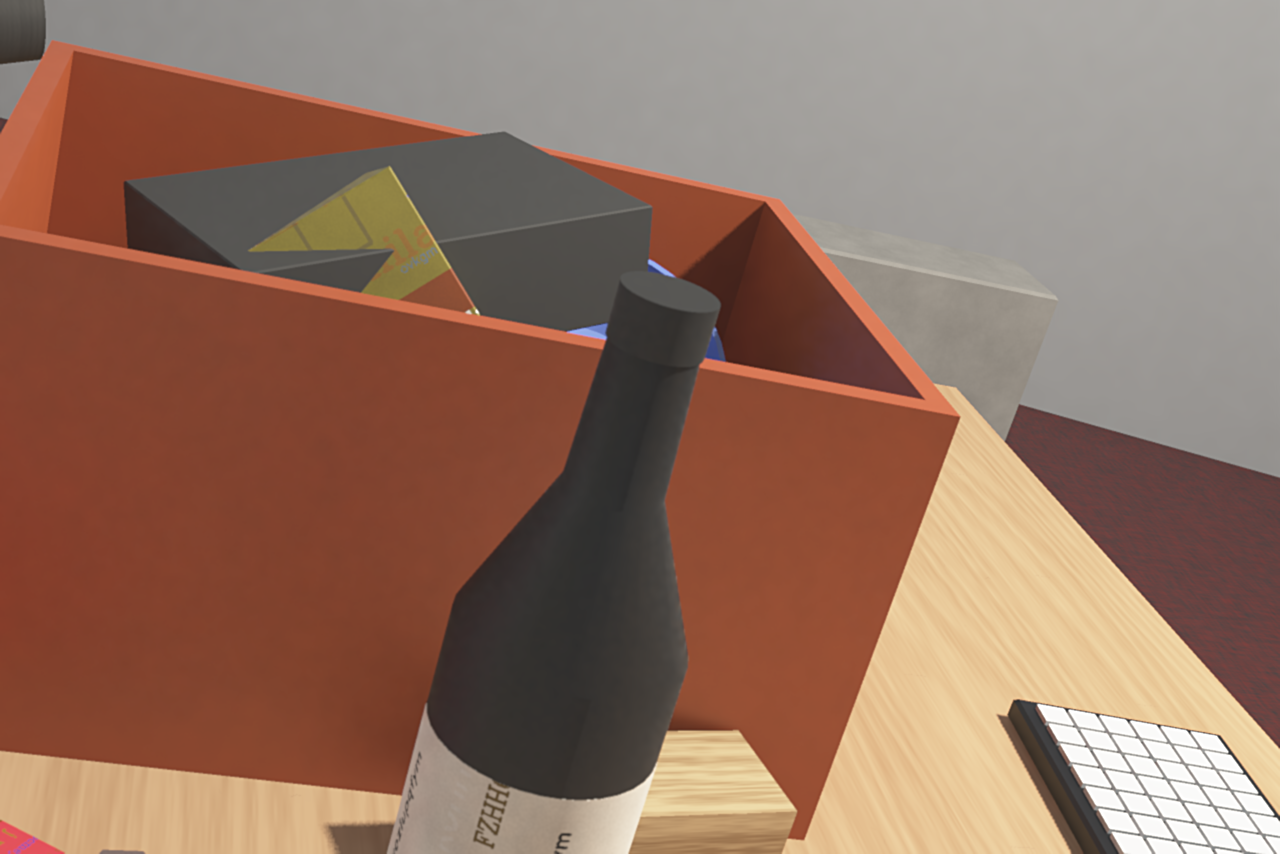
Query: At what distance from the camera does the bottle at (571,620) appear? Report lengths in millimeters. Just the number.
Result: 506
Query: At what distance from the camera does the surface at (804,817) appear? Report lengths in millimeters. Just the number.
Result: 800
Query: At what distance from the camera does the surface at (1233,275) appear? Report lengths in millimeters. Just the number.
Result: 3977
